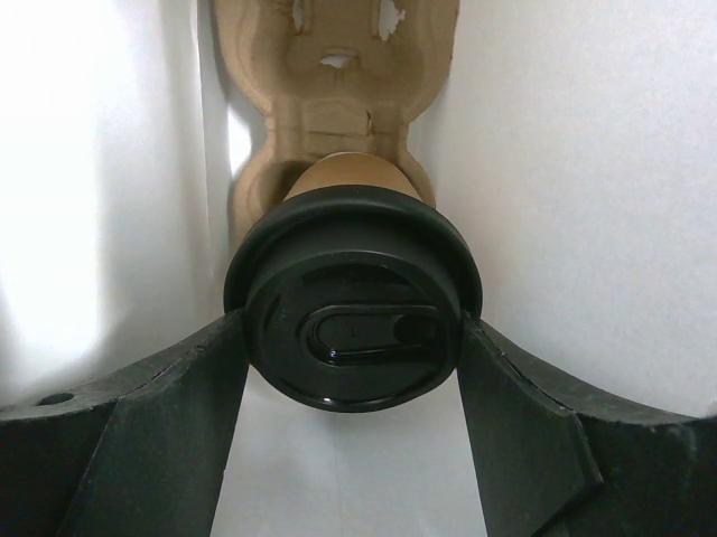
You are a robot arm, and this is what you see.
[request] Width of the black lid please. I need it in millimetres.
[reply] 76 millimeters
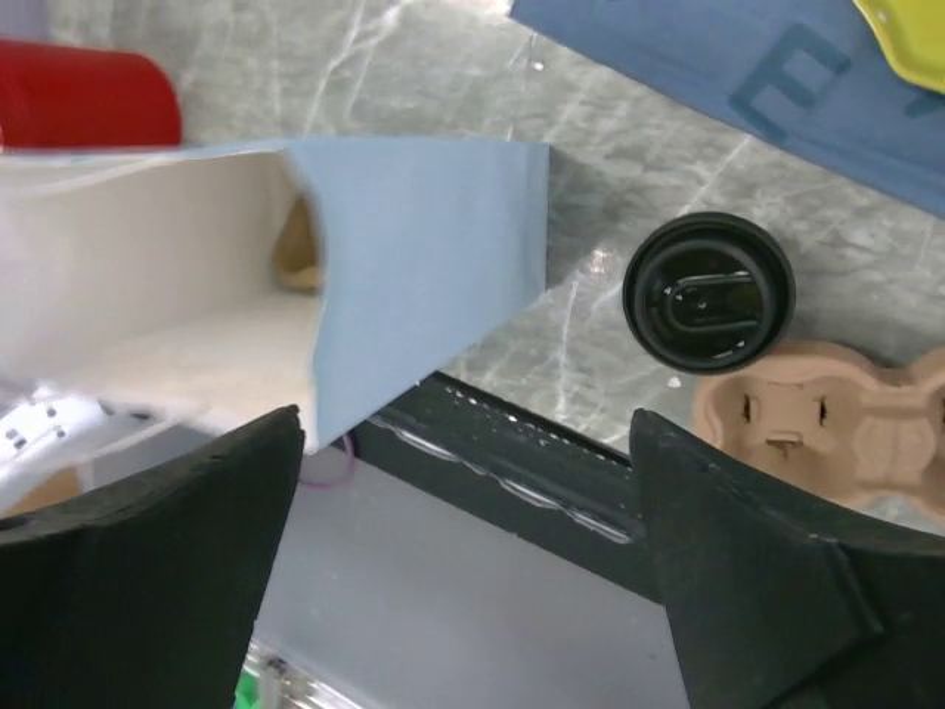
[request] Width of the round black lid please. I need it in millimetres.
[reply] 86 millimeters
